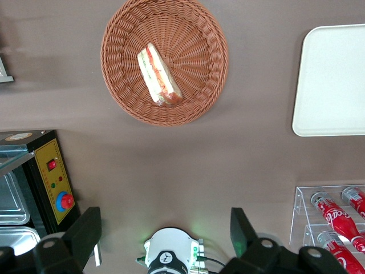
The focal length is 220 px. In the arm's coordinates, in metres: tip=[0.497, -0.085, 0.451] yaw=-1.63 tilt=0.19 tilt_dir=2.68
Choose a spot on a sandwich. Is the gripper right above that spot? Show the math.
Sandwich: at (158, 75)
Spot straight below the gripper: (190, 104)
Error right in the image ~ -0.067 m
Error up in the image ~ 0.076 m
Image right, in the arm's axes = (cos(yaw), sin(yaw)) = (cos(-1.63), sin(-1.63)) = (-0.059, -0.998)
Image up, in the arm's axes = (-sin(yaw), cos(yaw)) = (0.998, -0.059)
Move = error right * image right + error up * image up = -0.067 * (-0.059, -0.998) + 0.076 * (0.998, -0.059) = (0.080, 0.062) m
Goal = tip + move = (0.497, -0.085) + (0.080, 0.062) = (0.577, -0.023) m
Length of the move = sqrt(0.080**2 + 0.062**2) = 0.101 m
Lined up (within 0.02 m)? 0.101 >= 0.02, so no
